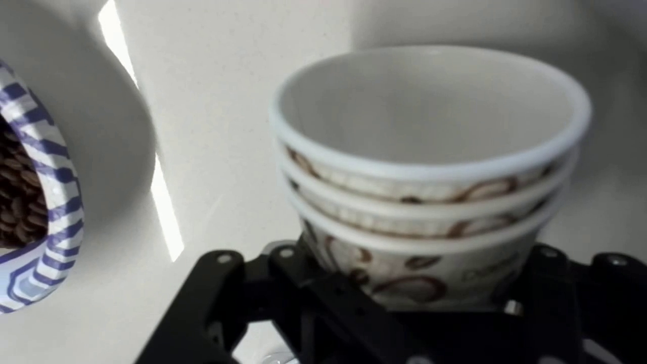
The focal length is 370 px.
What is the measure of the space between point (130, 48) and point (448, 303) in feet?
0.514

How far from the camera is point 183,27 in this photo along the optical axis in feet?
0.498

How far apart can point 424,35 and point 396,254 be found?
3.80 inches

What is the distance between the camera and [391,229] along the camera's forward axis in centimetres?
9.2

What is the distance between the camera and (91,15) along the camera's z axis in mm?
152

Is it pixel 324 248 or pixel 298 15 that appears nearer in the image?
pixel 324 248

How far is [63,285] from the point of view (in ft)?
0.713

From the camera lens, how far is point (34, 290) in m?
0.169

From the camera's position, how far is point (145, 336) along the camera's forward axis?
233 mm

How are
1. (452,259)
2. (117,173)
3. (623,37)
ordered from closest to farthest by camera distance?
(452,259) → (623,37) → (117,173)

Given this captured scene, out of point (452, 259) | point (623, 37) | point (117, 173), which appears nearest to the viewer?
point (452, 259)

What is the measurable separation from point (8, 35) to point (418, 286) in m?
0.191

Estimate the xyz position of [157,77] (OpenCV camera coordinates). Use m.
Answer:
(-0.073, -0.046, 0.161)

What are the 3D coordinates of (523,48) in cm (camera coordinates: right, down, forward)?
(7.9, -5.4, 14.8)

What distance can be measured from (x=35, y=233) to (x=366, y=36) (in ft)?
0.600

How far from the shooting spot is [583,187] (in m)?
0.173

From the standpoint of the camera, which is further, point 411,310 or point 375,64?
point 375,64

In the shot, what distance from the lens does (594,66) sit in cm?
15.0

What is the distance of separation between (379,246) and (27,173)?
0.167m

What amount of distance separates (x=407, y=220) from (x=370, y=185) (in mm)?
12

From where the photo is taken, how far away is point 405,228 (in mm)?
91

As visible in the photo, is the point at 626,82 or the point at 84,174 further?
the point at 84,174

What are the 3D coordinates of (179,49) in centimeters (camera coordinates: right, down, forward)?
(-6.1, -5.6, 15.6)
